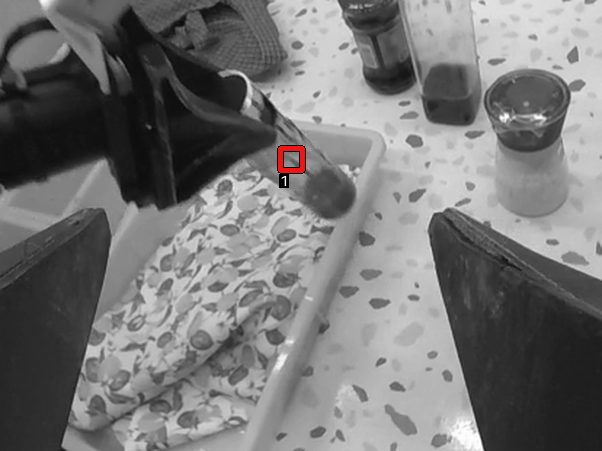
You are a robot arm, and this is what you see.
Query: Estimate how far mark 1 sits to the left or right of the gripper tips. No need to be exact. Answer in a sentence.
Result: For the fingers to line up with mark 1, the hand should shift 14 millimeters right.
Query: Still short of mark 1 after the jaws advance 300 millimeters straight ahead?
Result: no
